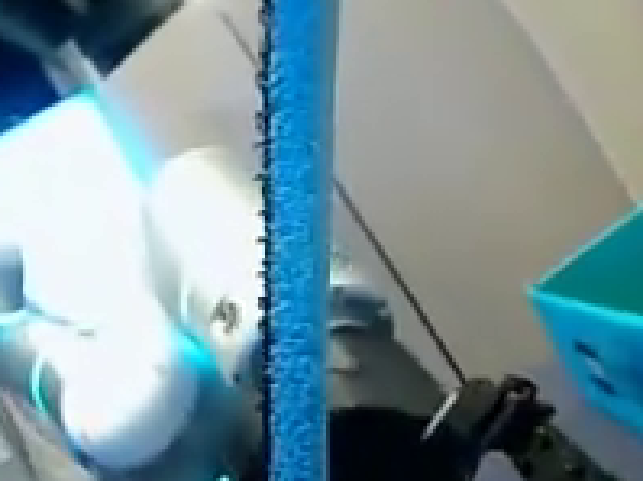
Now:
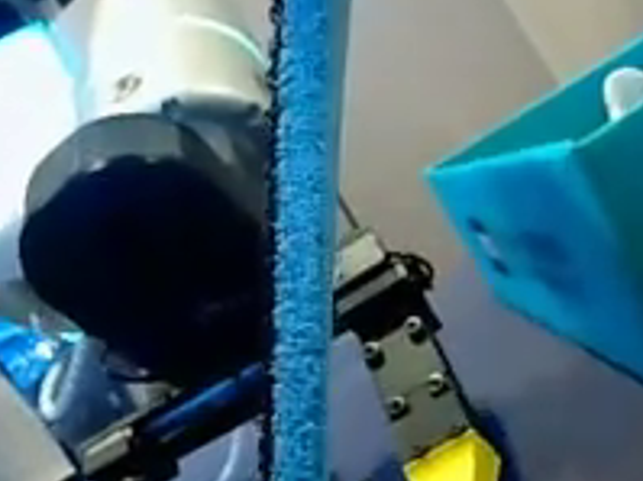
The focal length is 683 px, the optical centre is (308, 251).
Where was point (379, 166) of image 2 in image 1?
[425, 230]
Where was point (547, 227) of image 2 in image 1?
out of view
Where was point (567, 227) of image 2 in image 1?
out of view
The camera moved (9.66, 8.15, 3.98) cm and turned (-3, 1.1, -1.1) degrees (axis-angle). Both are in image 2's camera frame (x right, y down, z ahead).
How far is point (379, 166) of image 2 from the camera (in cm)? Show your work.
Match in image 1: (425, 230)
Lens distortion: small
Without the rotation = (425, 230) rotated by (3, -1.1, 1.1) degrees = (413, 196)
Parallax in x = 413 − 379 = 34 px
Pixels from centre = 413 − 308 = 105 px
Depth = (focal length × move right − pixels from centre × move ahead) / parallax = (683 × 9.66 − 105 × 3.98) / 34 = (6597.78 − 417.9) / 34 = 6179.88 / 34 = 181.8 cm
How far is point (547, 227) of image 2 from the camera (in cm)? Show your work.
Match in image 1: out of view, so can't triangulate
Depth by eye ≈ 36.2 cm
